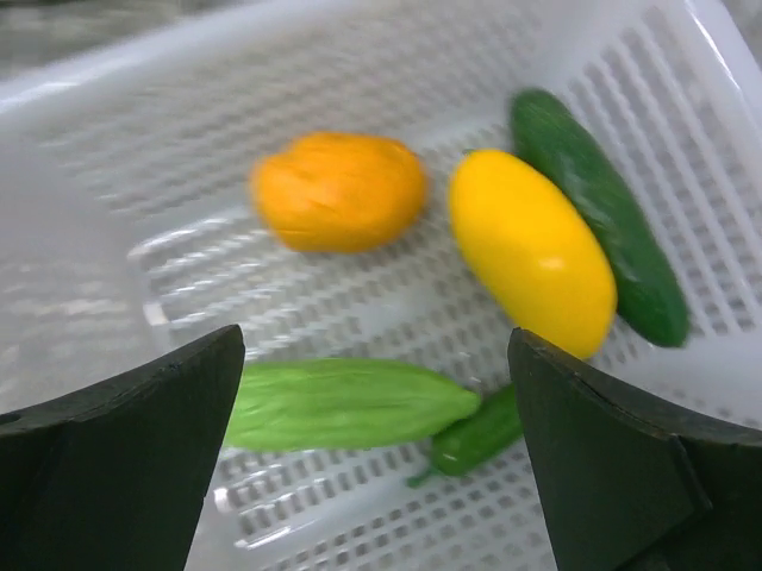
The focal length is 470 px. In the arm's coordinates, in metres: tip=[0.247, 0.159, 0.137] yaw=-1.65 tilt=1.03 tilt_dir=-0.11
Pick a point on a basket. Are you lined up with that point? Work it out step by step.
Basket: pixel (155, 124)
Going straight down, the gripper lands at: (372, 347)
Offset right in the image ≈ -0.105 m
Offset up in the image ≈ 0.103 m
Image right, in the arm's axes = (cos(yaw), sin(yaw)) = (cos(-1.65), sin(-1.65)) = (-0.079, -0.997)
Image up, in the arm's axes = (-sin(yaw), cos(yaw)) = (0.997, -0.079)
Move = offset right × image right + offset up × image up = -0.105 × (-0.079, -0.997) + 0.103 × (0.997, -0.079) = (0.111, 0.097) m
New position = tip + move = (0.247, 0.159) + (0.111, 0.097) = (0.358, 0.256) m
Distance to move = √(0.111² + 0.097²) = 0.147 m
Lined up (within 0.02 m)? 0.147 ≥ 0.02, so no
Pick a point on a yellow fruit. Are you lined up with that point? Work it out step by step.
Yellow fruit: pixel (522, 237)
Going straight down, the gripper lands at: (372, 347)
Offset right in the image ≈ 0.074 m
Offset up in the image ≈ 0.055 m
Image right, in the arm's axes = (cos(yaw), sin(yaw)) = (cos(-1.65), sin(-1.65)) = (-0.079, -0.997)
Image up, in the arm's axes = (-sin(yaw), cos(yaw)) = (0.997, -0.079)
Move = offset right × image right + offset up × image up = 0.074 × (-0.079, -0.997) + 0.055 × (0.997, -0.079) = (0.049, -0.078) m
New position = tip + move = (0.247, 0.159) + (0.049, -0.078) = (0.296, 0.081) m
Distance to move = √(0.049² + (-0.078)²) = 0.092 m
Lined up (within 0.02 m)? 0.092 ≥ 0.02, so no
